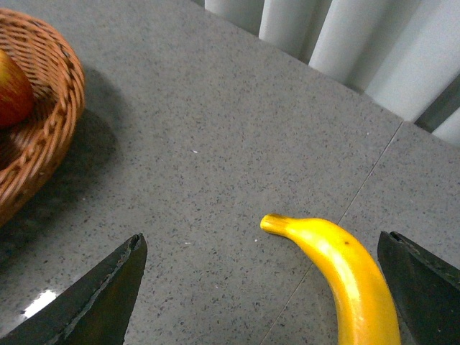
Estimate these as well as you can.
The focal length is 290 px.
Distance from the claw tips to the apple at pixel 16,93 is estimated at 0.265 m.
The long curved bright-yellow banana at pixel 366,312 is located 0.145 m from the end effector's fingertips.
